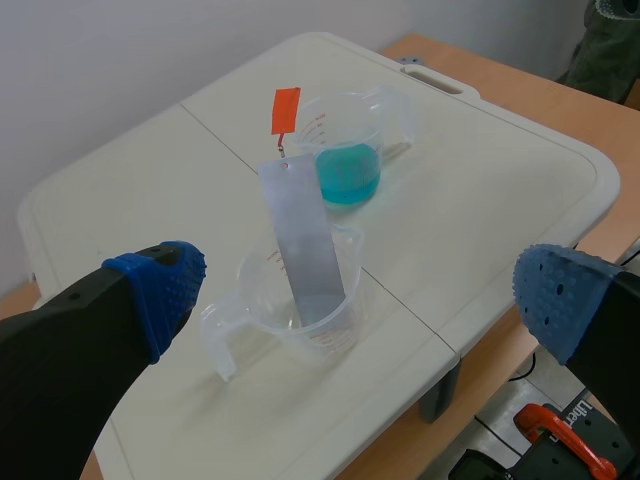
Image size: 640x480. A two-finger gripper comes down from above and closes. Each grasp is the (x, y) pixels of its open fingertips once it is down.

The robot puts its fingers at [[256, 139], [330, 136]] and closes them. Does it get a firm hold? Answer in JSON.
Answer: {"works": true}

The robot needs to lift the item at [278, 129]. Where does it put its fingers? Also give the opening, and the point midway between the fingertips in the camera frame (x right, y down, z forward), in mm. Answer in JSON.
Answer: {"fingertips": [[269, 135], [317, 137]], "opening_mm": 39, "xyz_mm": [-22, -83, 294]}

